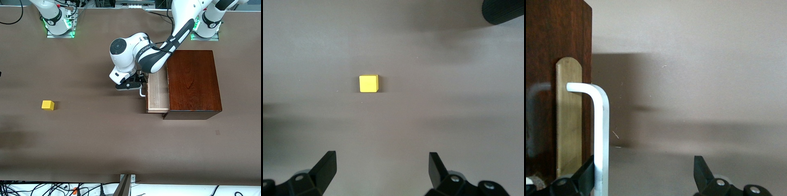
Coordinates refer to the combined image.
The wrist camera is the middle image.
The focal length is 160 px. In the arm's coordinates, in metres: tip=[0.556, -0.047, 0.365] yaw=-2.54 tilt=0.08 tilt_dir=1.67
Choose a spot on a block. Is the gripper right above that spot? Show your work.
Block: pixel (368, 83)
Going straight down, the gripper lands at: (394, 95)
Error right in the picture ≈ -0.075 m
Error up in the picture ≈ 0.046 m
Picture right, in the arm's axes = (cos(yaw), sin(yaw)) = (cos(-2.54), sin(-2.54)) = (-0.824, -0.566)
Picture up, in the arm's axes = (-sin(yaw), cos(yaw)) = (0.566, -0.824)
Move = error right * picture right + error up * picture up = -0.075 * (-0.824, -0.566) + 0.046 * (0.566, -0.824) = (0.088, 0.005) m
New position = tip + move = (0.556, -0.047) + (0.088, 0.005) = (0.644, -0.042) m
Distance to move = sqrt(0.088^2 + 0.005^2) = 0.088 m
Lined up (within 0.02 m)? 0.088 >= 0.02, so no
